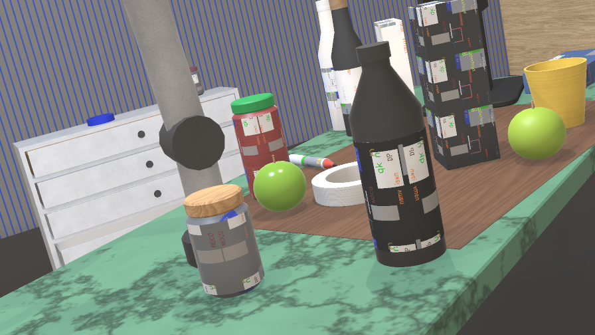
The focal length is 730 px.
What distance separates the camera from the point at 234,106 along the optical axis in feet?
3.117

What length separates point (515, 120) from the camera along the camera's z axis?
0.883m

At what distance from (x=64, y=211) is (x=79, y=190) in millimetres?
92

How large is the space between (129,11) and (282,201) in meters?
0.295

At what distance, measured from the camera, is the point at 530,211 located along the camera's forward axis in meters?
0.735

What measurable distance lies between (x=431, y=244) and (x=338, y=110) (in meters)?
0.666

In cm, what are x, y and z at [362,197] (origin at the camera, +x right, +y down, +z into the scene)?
(7.8, 3.5, 87.4)

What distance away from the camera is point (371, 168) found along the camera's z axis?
0.652 metres

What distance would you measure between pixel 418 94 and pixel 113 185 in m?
1.535

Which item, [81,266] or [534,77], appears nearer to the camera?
[81,266]

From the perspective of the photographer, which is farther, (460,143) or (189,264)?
(460,143)

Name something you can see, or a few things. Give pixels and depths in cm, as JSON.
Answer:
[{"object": "jar", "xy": [258, 133], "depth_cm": 94.5}, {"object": "marker", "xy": [311, 161], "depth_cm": 108.2}, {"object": "box", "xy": [455, 82], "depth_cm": 90.5}, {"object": "bottle", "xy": [394, 163], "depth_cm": 64.2}]

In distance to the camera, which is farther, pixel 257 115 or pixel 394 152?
pixel 257 115

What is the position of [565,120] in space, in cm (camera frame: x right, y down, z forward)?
(36.7, -6.4, 99.8)

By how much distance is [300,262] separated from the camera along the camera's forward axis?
73.6 centimetres

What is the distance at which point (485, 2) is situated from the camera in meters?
1.534

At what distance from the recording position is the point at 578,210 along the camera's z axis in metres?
2.505

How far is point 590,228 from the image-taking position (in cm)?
233.9
